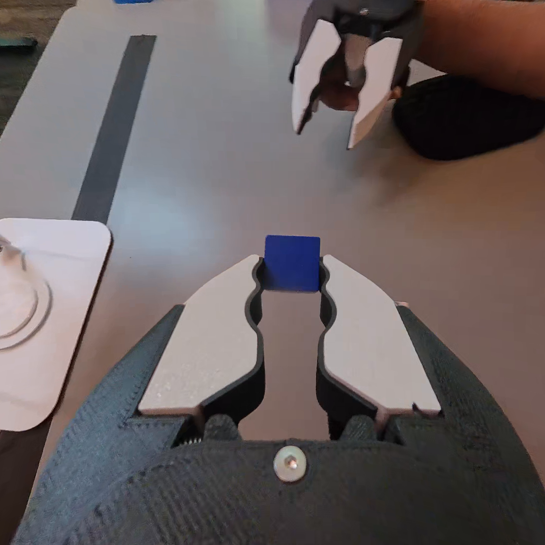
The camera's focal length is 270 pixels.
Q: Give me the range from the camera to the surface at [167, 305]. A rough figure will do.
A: 31 centimetres
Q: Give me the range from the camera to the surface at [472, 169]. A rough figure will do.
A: 33 centimetres
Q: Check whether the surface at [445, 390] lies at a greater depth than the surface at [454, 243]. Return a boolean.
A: false
